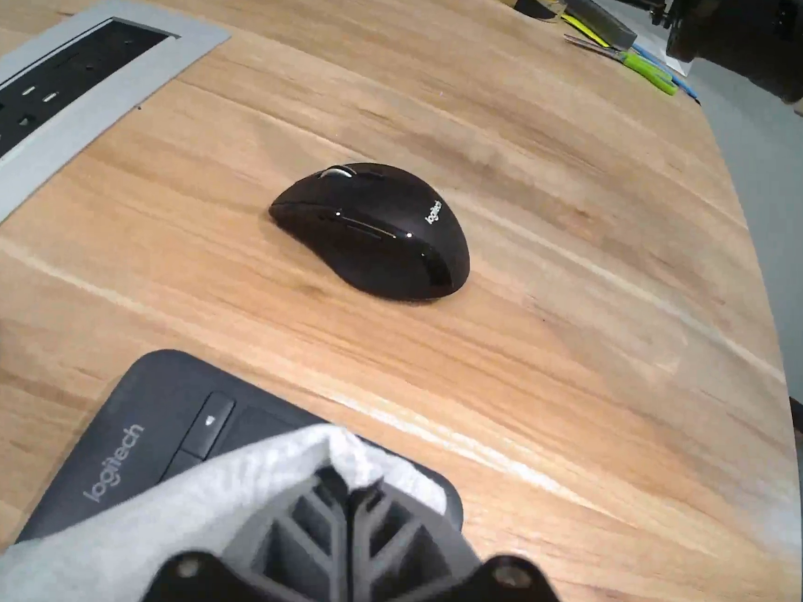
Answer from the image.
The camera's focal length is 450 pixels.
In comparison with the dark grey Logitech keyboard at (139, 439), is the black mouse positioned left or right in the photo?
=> right
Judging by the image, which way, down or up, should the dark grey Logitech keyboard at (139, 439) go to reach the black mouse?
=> up
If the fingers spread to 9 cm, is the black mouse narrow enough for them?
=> Yes
